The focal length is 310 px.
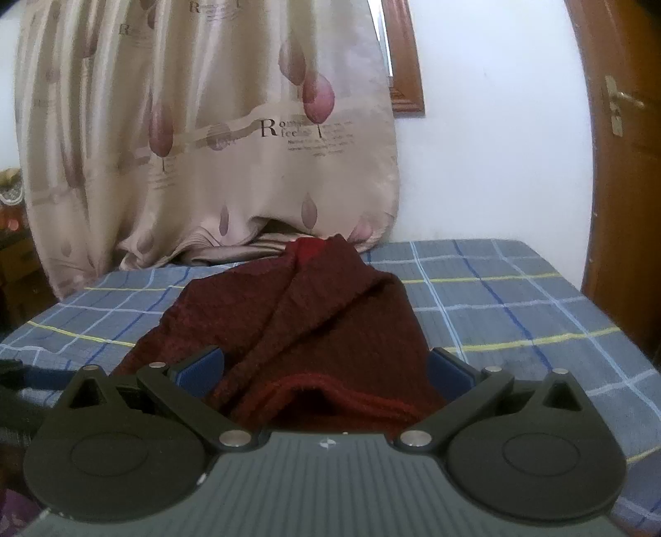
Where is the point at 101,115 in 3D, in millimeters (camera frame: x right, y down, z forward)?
(-638, -448, 588)

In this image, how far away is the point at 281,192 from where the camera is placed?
652 mm

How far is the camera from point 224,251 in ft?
2.358

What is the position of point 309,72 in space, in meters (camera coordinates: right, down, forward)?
(-0.044, -0.461, 0.580)

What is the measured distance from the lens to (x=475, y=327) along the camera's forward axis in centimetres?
37.7

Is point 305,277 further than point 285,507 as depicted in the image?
Yes

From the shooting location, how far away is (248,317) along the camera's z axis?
38.0 centimetres

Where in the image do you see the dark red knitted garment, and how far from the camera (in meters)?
(310, 313), 0.357 meters

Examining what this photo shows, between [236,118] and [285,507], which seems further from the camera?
[236,118]

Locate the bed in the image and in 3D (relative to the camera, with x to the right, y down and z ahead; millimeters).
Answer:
(516, 298), at (307, 37, 434)

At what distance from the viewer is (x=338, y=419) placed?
0.709ft

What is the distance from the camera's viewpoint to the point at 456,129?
1.976ft

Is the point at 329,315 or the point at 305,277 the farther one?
the point at 305,277

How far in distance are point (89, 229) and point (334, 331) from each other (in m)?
0.897

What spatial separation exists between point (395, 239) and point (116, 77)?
918 millimetres

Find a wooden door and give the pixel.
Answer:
(620, 165)

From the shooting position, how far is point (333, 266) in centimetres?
51.3

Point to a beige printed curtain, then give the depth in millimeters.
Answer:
[206,144], 707 millimeters

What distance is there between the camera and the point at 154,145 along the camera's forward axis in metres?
0.587

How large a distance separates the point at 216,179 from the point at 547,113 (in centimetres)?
86.5

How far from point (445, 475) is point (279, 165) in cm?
65.1
